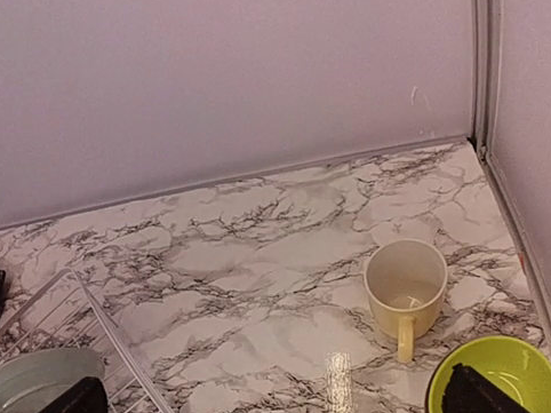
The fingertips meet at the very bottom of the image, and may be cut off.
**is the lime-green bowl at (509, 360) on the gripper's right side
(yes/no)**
Yes

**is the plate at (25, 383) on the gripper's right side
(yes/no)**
No

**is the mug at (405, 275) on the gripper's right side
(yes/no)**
Yes

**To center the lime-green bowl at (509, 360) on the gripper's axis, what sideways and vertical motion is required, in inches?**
Move 8.4 inches right and 6.4 inches down.

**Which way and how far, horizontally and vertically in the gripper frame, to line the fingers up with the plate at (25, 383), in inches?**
Shift 9.3 inches left and 8.0 inches down.

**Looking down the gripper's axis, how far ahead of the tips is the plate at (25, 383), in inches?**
5.4 inches forward.

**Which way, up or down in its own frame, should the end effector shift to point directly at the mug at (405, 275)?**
Go down.

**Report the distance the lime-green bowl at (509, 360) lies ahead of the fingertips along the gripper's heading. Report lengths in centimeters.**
Still 13.3 centimeters.

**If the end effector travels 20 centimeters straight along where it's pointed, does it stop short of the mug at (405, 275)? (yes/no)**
Yes

